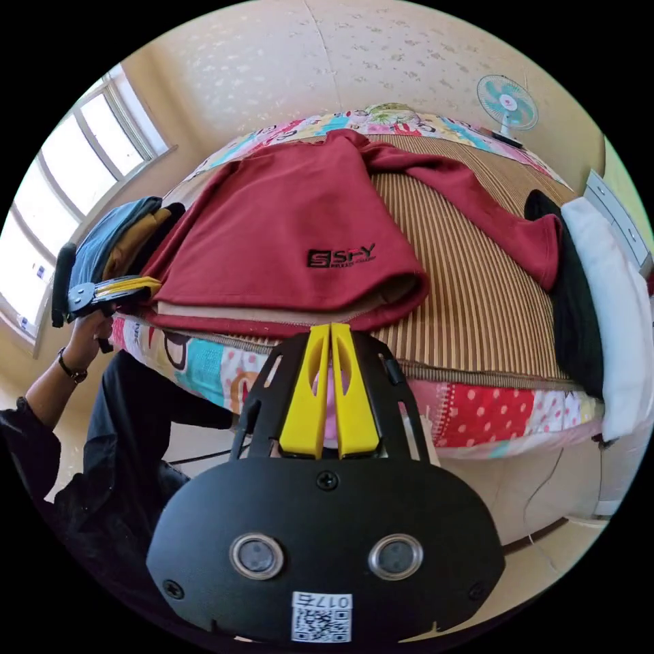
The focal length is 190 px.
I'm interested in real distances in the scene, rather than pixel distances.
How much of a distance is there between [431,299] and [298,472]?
0.249 m

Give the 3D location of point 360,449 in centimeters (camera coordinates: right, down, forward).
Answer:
(1.2, 4.1, 6.0)

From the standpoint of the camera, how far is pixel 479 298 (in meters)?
0.218

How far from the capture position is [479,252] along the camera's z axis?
0.815ft

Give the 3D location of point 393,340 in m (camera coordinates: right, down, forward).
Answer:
(0.078, 0.007, 0.217)

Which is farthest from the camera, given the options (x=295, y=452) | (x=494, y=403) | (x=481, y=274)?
(x=481, y=274)

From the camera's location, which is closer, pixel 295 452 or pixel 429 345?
pixel 295 452

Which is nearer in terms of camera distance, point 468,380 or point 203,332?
point 468,380

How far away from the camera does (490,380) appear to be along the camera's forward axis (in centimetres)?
17.5

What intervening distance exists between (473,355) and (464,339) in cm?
2.3

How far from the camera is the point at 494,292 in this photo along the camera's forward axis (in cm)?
21.7

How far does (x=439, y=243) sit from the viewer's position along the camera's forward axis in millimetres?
265

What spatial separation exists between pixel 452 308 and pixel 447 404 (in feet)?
0.401

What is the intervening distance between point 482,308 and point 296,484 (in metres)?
0.290

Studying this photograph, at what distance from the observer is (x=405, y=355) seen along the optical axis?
20.7 centimetres

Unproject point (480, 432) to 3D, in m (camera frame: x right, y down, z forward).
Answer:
(0.189, 0.120, 0.172)

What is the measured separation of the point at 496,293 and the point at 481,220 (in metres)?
0.160

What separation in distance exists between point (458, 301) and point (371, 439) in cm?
24.2

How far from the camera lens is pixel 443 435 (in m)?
0.185

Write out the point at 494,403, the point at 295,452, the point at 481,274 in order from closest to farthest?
the point at 295,452 → the point at 494,403 → the point at 481,274

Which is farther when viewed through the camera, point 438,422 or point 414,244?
point 414,244

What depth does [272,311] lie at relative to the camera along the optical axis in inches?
9.18

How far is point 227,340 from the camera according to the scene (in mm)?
235
